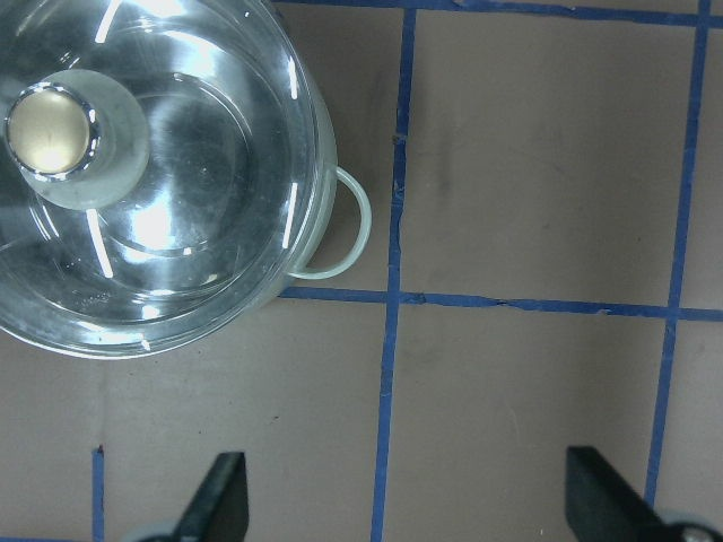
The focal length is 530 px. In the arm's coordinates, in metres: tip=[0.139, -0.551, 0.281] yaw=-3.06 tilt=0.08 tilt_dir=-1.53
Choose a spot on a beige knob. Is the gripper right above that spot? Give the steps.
Beige knob: pixel (49, 127)
Where the gripper would land: (378, 328)
Gap right in the picture ≈ -0.151 m
Gap up in the picture ≈ 0.123 m
Picture right, in the arm's axes = (cos(yaw), sin(yaw)) = (cos(-3.06), sin(-3.06)) = (-0.997, -0.082)
Picture up, in the arm's axes = (-sin(yaw), cos(yaw)) = (0.082, -0.997)
Move = gap right × picture right + gap up × picture up = -0.151 × (-0.997, -0.082) + 0.123 × (0.082, -0.997) = (0.161, -0.110) m
New position = tip + move = (0.139, -0.551) + (0.161, -0.110) = (0.300, -0.661) m
Length of the move = √(0.161² + (-0.110)²) = 0.195 m
Lined up (within 0.02 m)? 0.195 ≥ 0.02, so no
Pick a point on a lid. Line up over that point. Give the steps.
Lid: pixel (209, 206)
Where the gripper would land: (378, 328)
Gap right in the picture ≈ -0.123 m
Gap up in the picture ≈ 0.100 m
Picture right, in the arm's axes = (cos(yaw), sin(yaw)) = (cos(-3.06), sin(-3.06)) = (-0.997, -0.082)
Picture up, in the arm's axes = (-sin(yaw), cos(yaw)) = (0.082, -0.997)
Move = gap right × picture right + gap up × picture up = -0.123 × (-0.997, -0.082) + 0.100 × (0.082, -0.997) = (0.131, -0.090) m
New position = tip + move = (0.139, -0.551) + (0.131, -0.090) = (0.270, -0.641) m
Length of the move = √(0.131² + (-0.090)²) = 0.159 m
Lined up before moving (within 0.02 m)? 0.159 ≥ 0.02, so no
